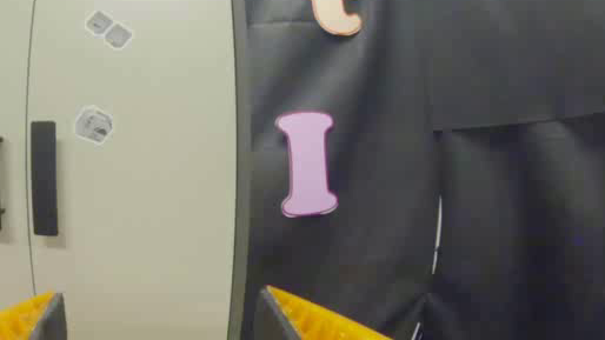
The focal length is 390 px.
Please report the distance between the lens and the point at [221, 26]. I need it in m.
0.413 m
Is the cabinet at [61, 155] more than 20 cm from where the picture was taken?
Yes
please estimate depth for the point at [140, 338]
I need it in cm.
41.5 cm
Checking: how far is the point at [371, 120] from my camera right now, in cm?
108.1 cm
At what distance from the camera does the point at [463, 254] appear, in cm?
106.1 cm
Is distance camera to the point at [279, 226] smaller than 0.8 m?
No
